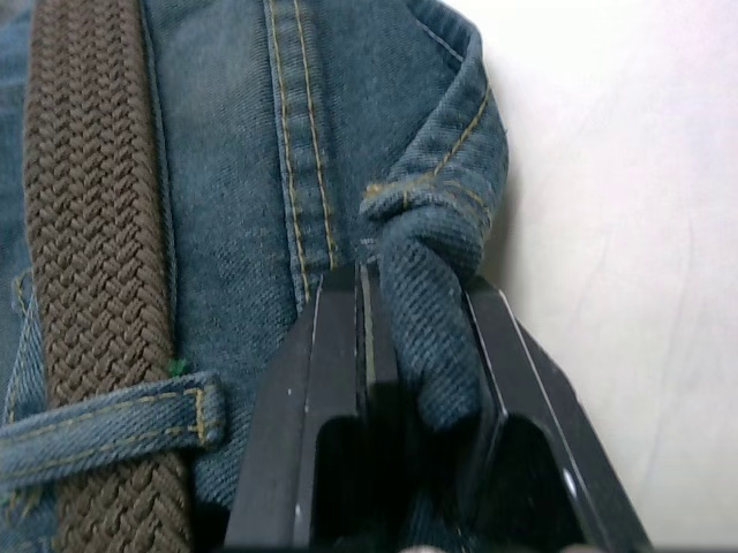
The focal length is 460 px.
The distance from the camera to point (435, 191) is 3 inches.
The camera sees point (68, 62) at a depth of 5 inches.
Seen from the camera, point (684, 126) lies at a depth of 4 inches.
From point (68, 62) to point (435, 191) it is 4 inches.
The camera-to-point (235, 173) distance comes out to 4 inches.
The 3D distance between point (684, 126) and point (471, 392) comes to 3 inches.
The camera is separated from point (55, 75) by 5 inches.
